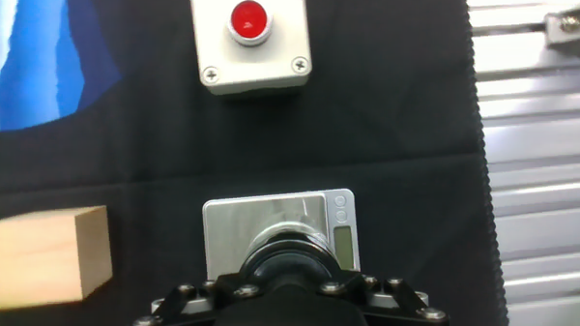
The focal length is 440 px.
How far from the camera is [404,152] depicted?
38.0 cm

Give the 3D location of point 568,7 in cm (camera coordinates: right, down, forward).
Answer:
(24.8, -13.8, 38.3)

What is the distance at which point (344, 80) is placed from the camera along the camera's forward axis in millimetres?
378

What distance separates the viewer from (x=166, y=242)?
0.375 meters

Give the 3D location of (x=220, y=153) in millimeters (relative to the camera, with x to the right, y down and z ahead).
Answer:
(-59, -8, 375)

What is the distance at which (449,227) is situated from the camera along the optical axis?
38.1cm

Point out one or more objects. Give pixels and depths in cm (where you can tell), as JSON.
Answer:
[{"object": "lid", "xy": [290, 266]}, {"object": "red-button box", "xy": [251, 34], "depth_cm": 27.9}]

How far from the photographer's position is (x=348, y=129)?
378mm

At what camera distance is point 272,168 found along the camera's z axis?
1.236 feet

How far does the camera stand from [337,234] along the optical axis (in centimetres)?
37.0

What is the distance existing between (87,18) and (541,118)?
0.402 meters

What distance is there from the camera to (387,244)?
0.380 meters

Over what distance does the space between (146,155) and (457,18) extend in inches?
11.57

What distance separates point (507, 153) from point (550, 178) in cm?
4.5

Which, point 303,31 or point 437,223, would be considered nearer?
point 303,31

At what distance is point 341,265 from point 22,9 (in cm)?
34.4

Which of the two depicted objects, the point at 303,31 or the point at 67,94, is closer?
the point at 303,31
